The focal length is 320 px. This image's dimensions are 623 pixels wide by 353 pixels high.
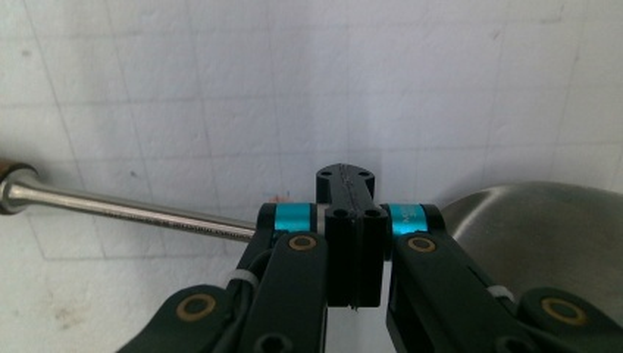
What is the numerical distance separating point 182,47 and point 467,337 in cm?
10.3

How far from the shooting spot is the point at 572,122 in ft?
0.36

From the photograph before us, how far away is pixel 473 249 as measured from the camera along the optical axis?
0.10 m

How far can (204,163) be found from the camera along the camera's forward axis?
0.11 metres

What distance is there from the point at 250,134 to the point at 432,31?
0.07 metres

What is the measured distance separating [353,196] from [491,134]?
64mm

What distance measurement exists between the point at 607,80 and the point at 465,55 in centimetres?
4.9

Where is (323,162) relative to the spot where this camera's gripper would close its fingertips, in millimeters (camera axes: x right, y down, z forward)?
(-5, -12, -1)

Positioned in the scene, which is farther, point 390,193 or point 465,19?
point 390,193

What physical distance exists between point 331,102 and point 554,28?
0.238 ft

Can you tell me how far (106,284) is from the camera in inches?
5.10

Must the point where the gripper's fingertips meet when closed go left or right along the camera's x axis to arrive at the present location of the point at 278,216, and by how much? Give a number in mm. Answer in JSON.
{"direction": "left", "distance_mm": 17}

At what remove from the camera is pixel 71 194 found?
0.11 meters

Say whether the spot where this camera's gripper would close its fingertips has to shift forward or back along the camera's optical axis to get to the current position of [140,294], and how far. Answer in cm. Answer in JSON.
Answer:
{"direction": "forward", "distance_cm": 1.8}

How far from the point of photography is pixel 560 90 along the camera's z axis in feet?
0.34

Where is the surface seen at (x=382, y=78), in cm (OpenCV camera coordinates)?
(2.3, -3.1, 10.2)

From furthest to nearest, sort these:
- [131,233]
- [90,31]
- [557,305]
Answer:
[131,233] > [90,31] > [557,305]

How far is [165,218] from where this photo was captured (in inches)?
4.51

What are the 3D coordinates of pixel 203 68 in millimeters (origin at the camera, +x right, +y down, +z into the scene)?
(-34, -34, 100)

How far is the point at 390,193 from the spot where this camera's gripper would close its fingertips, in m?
0.02

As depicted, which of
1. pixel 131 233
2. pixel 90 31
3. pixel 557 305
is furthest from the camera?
pixel 131 233

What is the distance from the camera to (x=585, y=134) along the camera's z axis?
0.11 meters

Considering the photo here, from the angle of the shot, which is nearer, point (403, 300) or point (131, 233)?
point (403, 300)

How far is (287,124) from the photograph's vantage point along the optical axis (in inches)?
4.22

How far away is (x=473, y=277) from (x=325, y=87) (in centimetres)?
7.0

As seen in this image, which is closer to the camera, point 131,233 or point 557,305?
point 557,305

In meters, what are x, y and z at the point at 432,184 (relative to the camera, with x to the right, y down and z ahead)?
(0.044, 0.003, 0.116)
